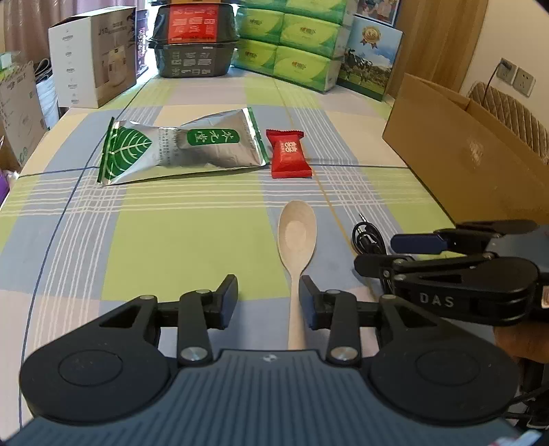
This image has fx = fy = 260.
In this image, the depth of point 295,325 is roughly 6.7 inches.
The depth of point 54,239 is 7.1 inches.
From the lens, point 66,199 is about 8.5 inches away.
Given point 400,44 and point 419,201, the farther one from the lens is point 400,44.
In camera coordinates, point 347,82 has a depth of 22.4 inches.
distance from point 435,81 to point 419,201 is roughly 29.8 inches
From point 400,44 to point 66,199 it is 27.5 inches.
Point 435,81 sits 27.7 inches from the camera.
